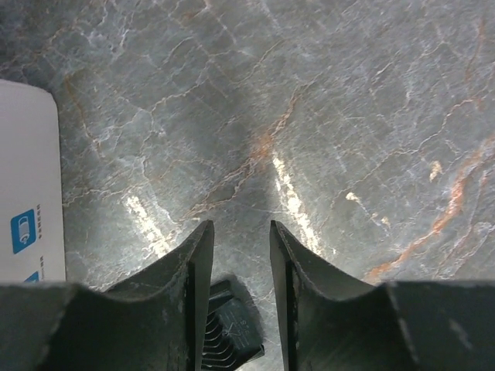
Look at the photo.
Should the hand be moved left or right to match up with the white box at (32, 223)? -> left
